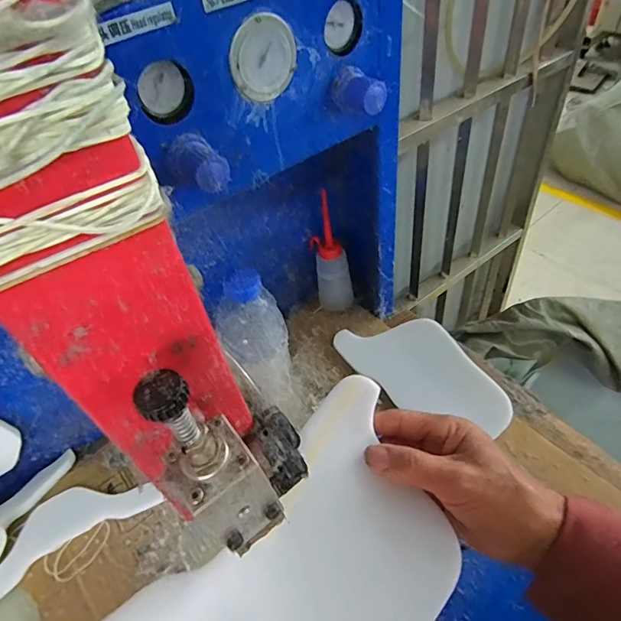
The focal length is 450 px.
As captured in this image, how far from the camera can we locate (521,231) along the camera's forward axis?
1.074 metres

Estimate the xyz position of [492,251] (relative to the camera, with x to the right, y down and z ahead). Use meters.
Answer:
(0.428, -0.138, 1.058)

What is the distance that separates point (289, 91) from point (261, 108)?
0.030 m

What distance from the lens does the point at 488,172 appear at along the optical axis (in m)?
0.913

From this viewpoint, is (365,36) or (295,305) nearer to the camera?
(365,36)

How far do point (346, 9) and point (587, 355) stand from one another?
24.58 inches

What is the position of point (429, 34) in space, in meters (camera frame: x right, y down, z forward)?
(0.161, -0.374, 0.608)

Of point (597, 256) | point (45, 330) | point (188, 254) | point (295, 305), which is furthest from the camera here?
point (597, 256)

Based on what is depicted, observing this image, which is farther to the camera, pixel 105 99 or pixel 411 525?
pixel 411 525

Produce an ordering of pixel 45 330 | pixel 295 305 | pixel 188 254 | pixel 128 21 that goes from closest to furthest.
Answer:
pixel 45 330
pixel 128 21
pixel 188 254
pixel 295 305

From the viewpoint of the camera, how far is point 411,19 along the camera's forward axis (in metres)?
0.613

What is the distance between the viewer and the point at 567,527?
0.278m

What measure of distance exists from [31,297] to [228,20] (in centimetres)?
26.9

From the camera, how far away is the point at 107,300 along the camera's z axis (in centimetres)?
15.1

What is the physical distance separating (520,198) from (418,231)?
1.150 ft

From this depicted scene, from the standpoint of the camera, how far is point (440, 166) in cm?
84.1

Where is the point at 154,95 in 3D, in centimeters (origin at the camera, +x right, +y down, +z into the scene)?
(-11.1, -15.3, 32.1)

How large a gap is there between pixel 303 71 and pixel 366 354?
1.154 feet

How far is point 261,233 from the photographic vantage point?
0.577 meters

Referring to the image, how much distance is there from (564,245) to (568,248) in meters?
0.015

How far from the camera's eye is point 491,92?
730 millimetres

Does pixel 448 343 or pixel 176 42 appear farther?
pixel 448 343

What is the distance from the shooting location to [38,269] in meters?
0.130
